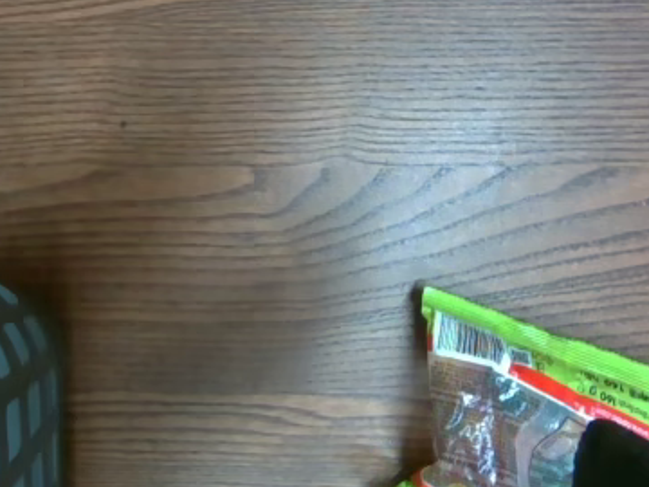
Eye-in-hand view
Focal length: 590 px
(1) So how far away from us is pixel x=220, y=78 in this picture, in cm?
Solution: Around 30.6 centimetres.
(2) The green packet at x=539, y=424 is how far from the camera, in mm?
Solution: Around 287 millimetres.
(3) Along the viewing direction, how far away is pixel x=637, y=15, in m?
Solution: Around 0.313 metres.
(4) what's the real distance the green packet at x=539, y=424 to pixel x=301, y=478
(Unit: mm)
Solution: Around 127 millimetres.
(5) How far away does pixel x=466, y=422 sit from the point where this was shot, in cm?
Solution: Around 28.1 centimetres.
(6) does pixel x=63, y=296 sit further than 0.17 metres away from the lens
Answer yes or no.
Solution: Yes.
